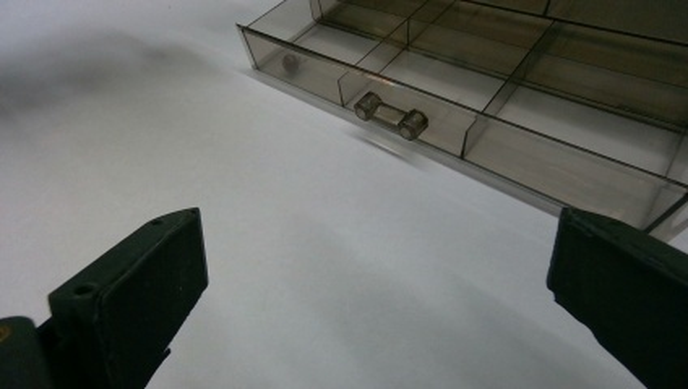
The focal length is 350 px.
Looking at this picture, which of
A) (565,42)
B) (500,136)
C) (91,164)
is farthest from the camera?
(91,164)

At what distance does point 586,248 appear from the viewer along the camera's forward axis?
0.074 metres

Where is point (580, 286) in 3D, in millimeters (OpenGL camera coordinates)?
(52, -20, -76)

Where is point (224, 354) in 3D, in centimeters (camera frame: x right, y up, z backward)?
(-4.1, -5.5, -12.1)

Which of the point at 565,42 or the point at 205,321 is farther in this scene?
the point at 565,42

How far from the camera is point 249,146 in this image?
18.5 cm

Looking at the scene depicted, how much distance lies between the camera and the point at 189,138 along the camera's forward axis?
19.5 centimetres

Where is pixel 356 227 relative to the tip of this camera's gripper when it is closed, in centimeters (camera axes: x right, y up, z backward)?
(-0.4, -0.7, -3.4)

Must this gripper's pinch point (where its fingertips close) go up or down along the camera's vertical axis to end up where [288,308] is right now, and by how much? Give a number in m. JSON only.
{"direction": "down", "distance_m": 0.035}

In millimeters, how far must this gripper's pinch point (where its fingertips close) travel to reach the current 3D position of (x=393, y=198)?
43

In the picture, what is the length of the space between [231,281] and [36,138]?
17.5 cm

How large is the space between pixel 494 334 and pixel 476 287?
1.6 cm

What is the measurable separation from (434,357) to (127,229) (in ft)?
0.464

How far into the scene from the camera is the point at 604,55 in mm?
155

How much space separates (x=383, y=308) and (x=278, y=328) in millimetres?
38

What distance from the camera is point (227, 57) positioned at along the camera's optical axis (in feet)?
0.799

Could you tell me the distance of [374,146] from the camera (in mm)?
174

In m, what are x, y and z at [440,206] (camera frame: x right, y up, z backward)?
(0.041, -0.005, -0.148)

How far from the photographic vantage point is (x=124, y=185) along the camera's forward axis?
0.178 meters

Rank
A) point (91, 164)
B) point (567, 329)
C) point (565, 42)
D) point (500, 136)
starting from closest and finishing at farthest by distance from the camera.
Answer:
point (567, 329) < point (500, 136) < point (565, 42) < point (91, 164)

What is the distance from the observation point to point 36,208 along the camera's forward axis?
0.578 feet

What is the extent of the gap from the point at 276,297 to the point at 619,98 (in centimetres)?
17.6

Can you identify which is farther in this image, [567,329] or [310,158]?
[310,158]

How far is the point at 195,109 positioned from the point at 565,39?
198 mm

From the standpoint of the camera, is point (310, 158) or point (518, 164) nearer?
point (518, 164)

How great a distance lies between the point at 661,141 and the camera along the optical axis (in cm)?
15.4

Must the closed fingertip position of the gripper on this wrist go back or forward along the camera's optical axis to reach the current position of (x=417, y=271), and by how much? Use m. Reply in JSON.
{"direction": "forward", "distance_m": 0.019}
